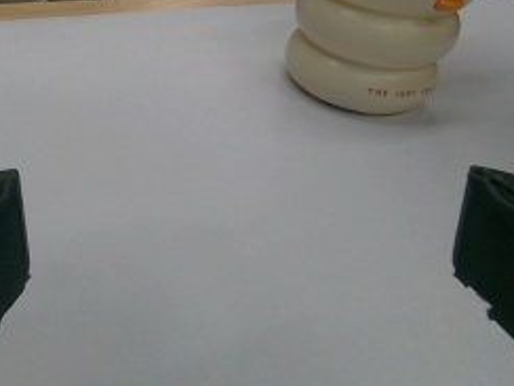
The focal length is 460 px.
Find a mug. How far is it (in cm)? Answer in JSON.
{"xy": [376, 22], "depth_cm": 25.8}
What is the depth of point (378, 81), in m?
0.28
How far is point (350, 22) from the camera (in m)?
0.26
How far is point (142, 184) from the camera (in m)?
0.22
